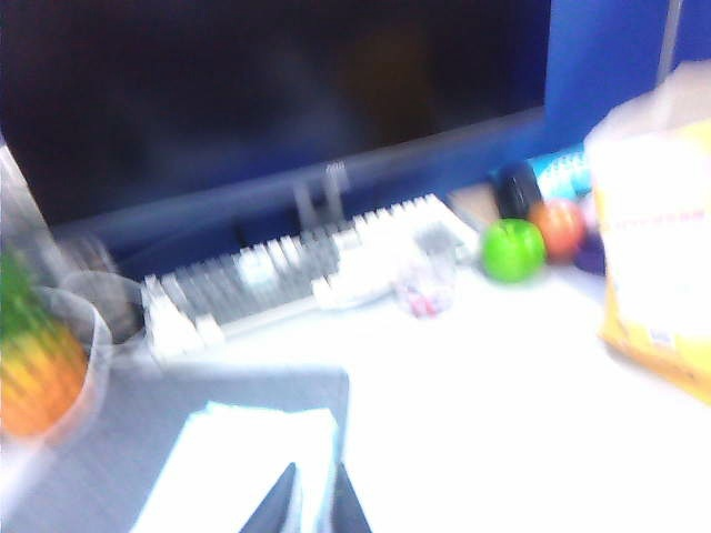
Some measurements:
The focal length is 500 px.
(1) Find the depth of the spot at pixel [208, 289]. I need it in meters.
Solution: The camera is 0.646 meters from the spot at pixel [208, 289].
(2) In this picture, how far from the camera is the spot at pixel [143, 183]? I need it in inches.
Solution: About 20.9 inches from the camera.
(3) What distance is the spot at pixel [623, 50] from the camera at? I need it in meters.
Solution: About 0.841 meters.
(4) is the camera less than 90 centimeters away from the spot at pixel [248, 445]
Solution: yep
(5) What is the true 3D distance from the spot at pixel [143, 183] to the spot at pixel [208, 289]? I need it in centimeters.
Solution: Looks like 16.7 centimeters.
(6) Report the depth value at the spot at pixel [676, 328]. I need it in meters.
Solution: 0.434 meters from the camera.
